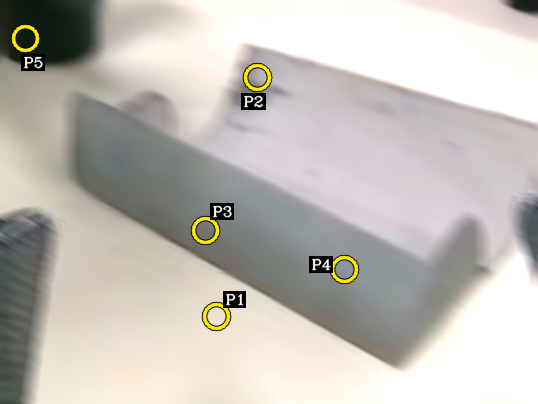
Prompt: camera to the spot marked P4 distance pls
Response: 21.7 centimeters.

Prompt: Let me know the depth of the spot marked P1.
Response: 22.7 centimeters.

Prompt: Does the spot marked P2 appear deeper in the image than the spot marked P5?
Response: Nope.

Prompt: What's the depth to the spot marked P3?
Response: 25.0 centimeters.

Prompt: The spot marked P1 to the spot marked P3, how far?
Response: 3.6 centimeters.

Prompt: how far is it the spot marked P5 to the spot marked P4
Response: 27.1 centimeters.

